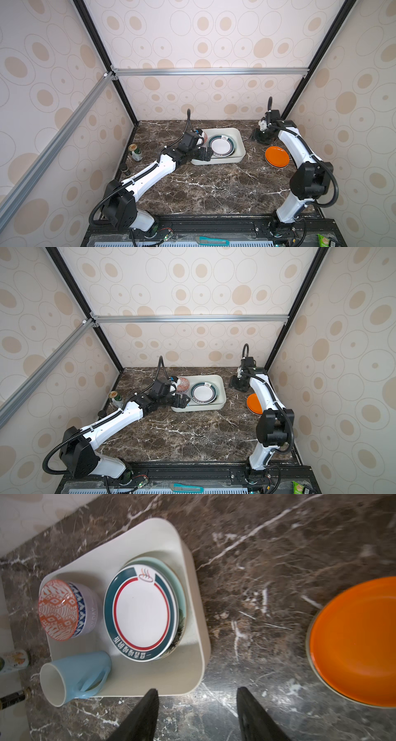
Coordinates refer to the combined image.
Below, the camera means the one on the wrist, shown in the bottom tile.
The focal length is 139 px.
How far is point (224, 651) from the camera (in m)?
0.26
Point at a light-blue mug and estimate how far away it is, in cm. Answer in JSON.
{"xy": [79, 676], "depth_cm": 27.9}
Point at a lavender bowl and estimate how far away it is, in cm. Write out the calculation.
Location: (90, 614)
Edge pixels: (38, 610), (97, 610)
Span in the image = 97 - 38 = 59 px
Physical span ≈ 12.7 cm
Depth = focal length * physical span / span in the image = 139 * 12.7 / 59 = 29.9 cm
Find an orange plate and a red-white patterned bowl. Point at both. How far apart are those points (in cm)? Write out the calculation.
Orange plate: pixel (355, 639), depth ≈ 18.3 cm
Red-white patterned bowl: pixel (57, 609), depth ≈ 31.9 cm
Offset in the image plane ≈ 53.5 cm
Depth offset = 31.9 - 18.3 = 13.6 cm
Straight-line distance = sqrt(offset in the image plane^2 + depth offset^2) = sqrt(53.5^2 + 13.6^2) = 55.2 cm
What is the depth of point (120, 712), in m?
0.36
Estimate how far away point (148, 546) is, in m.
0.27
